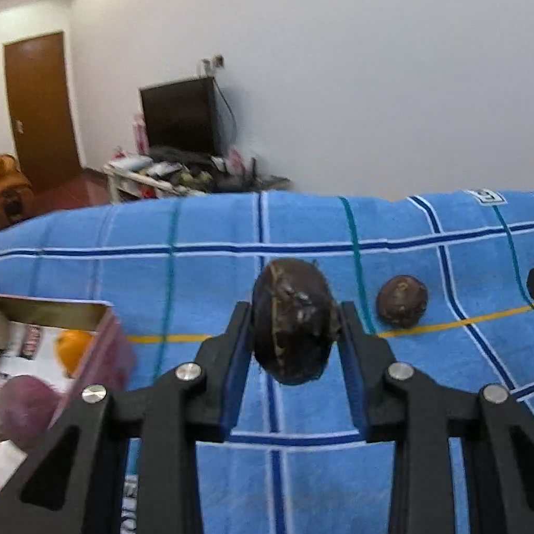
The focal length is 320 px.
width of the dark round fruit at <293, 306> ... 2.9 cm
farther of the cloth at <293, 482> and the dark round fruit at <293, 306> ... the cloth
